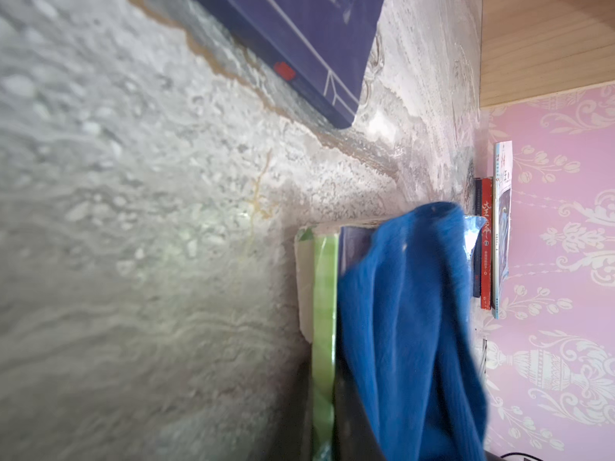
### Report the depth value at pixel (235, 143).
2.9in

### Estimate the true distance between pixel (268, 39) and pixel (526, 351).
30.1in

### How much distance separates the camera from pixel (543, 297)?
20.7in

### What's the distance from my viewpoint to pixel (414, 82)?
7.0in

